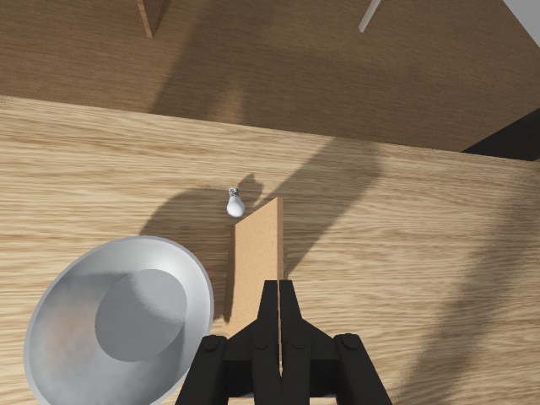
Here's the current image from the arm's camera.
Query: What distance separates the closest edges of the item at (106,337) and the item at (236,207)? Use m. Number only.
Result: 0.091
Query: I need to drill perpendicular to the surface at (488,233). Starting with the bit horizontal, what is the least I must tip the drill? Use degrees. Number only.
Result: 90
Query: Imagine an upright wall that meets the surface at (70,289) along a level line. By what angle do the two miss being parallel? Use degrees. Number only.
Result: 33
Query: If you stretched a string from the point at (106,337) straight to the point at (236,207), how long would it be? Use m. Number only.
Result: 0.236
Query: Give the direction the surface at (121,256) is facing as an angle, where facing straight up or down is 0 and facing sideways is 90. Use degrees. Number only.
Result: 54
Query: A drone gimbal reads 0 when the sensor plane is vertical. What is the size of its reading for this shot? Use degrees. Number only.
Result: 65
